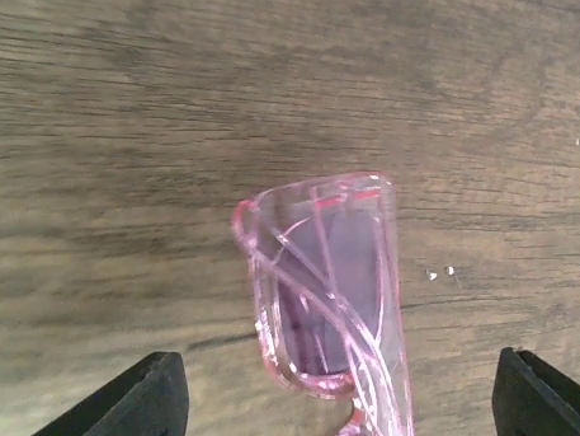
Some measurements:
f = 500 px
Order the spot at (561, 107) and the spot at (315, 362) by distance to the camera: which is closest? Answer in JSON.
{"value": "spot at (315, 362)"}
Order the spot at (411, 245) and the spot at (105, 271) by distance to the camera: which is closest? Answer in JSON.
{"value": "spot at (105, 271)"}
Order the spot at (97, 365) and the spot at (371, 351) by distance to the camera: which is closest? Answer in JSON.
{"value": "spot at (97, 365)"}
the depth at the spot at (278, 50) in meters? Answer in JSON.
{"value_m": 0.140}
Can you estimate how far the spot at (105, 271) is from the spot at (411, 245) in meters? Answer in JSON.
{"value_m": 0.093}
